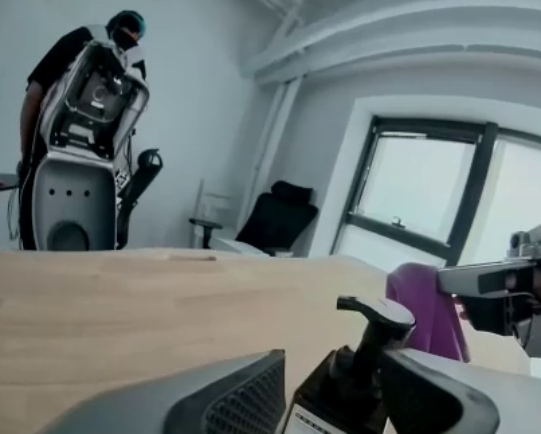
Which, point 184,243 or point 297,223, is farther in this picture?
point 184,243

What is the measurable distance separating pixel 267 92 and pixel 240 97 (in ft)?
1.004

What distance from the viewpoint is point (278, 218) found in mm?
1501

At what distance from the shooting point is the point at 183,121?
5.890 ft

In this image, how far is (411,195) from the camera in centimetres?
122.0

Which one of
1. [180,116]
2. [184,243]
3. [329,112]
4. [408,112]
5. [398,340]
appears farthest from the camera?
[184,243]

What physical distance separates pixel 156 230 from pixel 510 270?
2175mm

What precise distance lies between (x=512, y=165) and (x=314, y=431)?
158.5 cm

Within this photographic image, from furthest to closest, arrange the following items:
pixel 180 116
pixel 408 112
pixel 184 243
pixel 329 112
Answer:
pixel 184 243 → pixel 180 116 → pixel 329 112 → pixel 408 112

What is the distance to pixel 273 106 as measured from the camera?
1.841m

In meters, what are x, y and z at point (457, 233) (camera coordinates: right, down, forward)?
(1.078, 0.058, 0.870)

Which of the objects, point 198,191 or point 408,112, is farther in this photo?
point 198,191

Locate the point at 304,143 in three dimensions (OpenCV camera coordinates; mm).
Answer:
(266, -642, 1732)

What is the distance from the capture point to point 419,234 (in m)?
1.101

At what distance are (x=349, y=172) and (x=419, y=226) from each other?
0.672 metres

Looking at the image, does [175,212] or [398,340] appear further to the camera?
[175,212]

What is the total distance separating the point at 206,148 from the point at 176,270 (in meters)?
1.777

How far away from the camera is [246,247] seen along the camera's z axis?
125.6cm

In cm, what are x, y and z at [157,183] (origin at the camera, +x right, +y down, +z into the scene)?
(-99.1, -30.6, 180.4)

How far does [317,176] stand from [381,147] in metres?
0.592

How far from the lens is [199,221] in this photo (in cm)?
126.2

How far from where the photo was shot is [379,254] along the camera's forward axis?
4.429ft

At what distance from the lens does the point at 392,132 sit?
4.449ft
